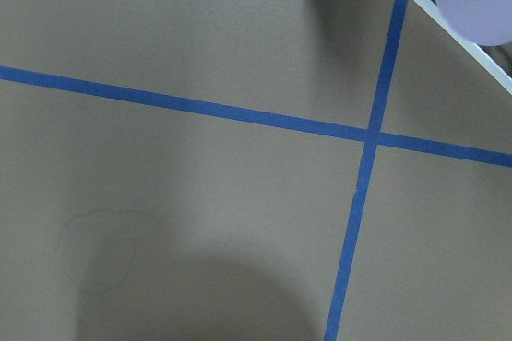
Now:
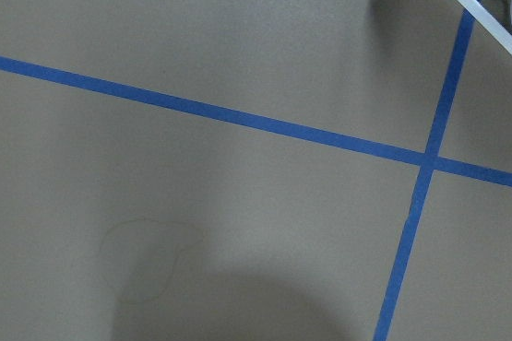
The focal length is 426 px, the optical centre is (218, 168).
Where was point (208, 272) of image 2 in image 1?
[167, 258]
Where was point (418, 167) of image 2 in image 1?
[362, 143]
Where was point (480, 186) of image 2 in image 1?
[422, 158]
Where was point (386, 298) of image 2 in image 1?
[340, 271]
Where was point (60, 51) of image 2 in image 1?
[4, 47]
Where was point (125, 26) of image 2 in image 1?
[67, 19]
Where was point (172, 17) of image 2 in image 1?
[114, 8]
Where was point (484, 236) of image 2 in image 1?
[429, 205]
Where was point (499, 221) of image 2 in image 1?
[442, 191]
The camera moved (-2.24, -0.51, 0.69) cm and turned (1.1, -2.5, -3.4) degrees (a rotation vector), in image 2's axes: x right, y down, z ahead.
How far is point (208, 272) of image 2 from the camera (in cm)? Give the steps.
Match in image 1: (167, 258)
Lens distortion: small
With the camera's turn undone = (167, 258) rotated by (-1.1, 2.5, 3.4) degrees = (180, 264)
Shift in x = 180 − 208 = -28 px
Pixels from centre = 180 − 218 = -38 px
Depth = (focal length × move right − pixels from centre × move ahead) ÷ shift = (426 × (-2.24) − (-38) × 0.69) ÷ (-28) = (-954.24 − (-26.22)) ÷ (-28) = -928.02 ÷ (-28) = 33.1 cm
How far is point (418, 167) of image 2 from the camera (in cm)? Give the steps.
Match in image 1: (362, 143)
Lens distortion: small
With the camera's turn undone = (362, 143) rotated by (-1.1, 2.5, 3.4) degrees = (384, 160)
Shift in x = 384 − 418 = -34 px
Pixels from centre = 384 − 218 = 166 px
Depth = (focal length × move right − pixels from centre × move ahead) ÷ shift = (426 × (-2.24) − 166 × 0.69) ÷ (-34) = (-954.24 − 114.54) ÷ (-34) = -1068.78 ÷ (-34) = 31.4 cm
